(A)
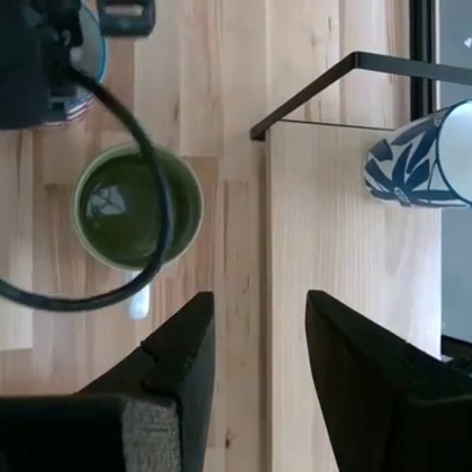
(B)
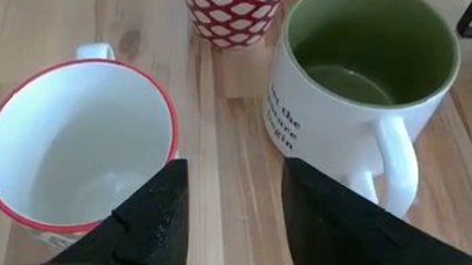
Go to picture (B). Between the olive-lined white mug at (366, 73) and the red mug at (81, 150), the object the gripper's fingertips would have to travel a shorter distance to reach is the red mug.
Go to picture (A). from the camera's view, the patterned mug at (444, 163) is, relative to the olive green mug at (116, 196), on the right.
